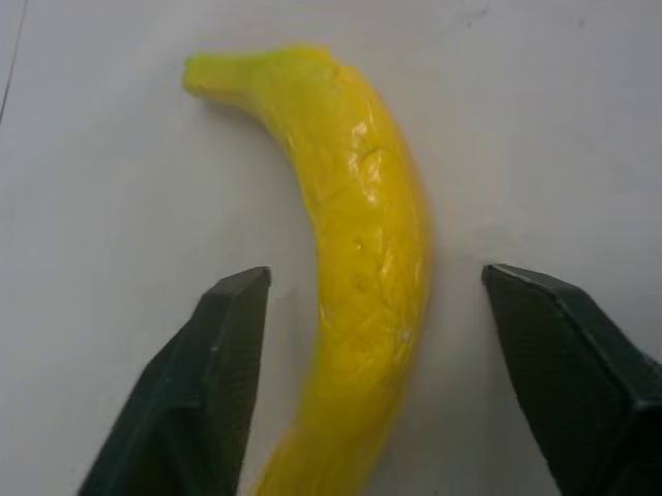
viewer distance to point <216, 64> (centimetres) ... 12.9
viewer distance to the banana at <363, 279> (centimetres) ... 8.3
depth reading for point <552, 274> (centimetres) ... 9.6
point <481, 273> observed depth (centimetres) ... 10.2
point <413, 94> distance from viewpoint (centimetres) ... 11.5
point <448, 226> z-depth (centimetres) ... 10.7
